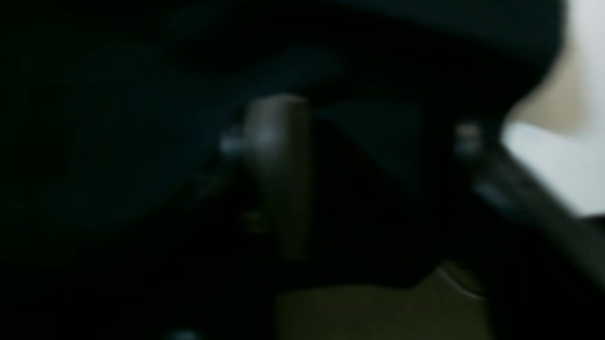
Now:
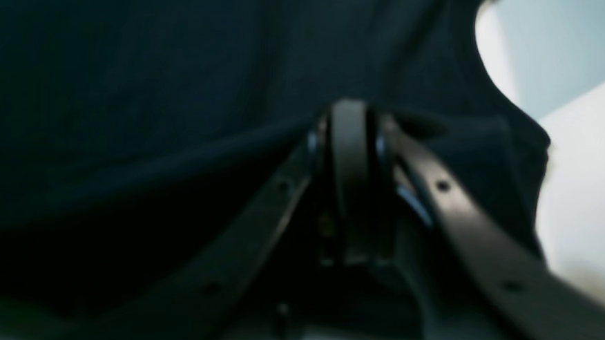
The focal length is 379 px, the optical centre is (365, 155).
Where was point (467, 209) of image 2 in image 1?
on the gripper
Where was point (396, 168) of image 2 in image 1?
on the gripper
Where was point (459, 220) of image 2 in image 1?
on the gripper
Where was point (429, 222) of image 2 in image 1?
on the gripper
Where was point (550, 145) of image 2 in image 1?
out of view
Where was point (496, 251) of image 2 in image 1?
on the gripper
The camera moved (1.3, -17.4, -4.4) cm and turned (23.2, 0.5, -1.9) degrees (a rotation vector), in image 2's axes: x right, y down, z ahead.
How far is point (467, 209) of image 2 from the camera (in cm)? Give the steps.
Same point in image 1: it moves with the camera, so can't triangulate
Estimated depth ≈ 7.5 cm
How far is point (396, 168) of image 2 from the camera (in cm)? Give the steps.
Same point in image 1: it moves with the camera, so can't triangulate
Estimated depth ≈ 9.1 cm
